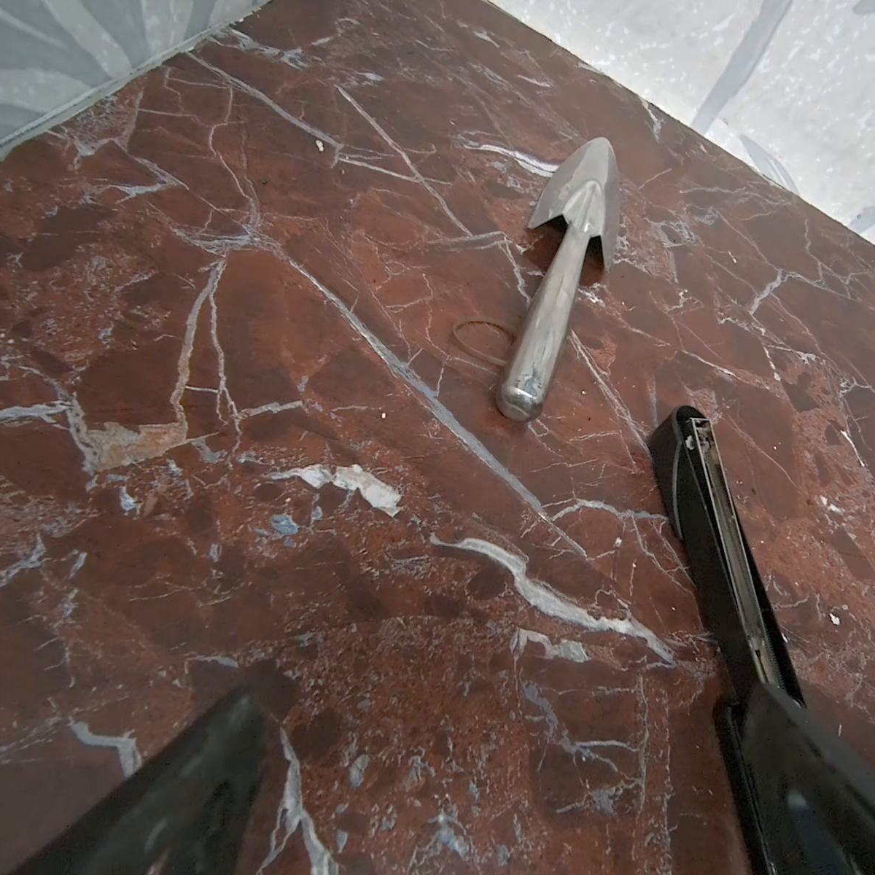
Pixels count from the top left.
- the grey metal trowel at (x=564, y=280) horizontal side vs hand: right
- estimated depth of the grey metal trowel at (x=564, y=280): 28.6 cm
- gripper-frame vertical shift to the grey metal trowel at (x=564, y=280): up 3.5 cm
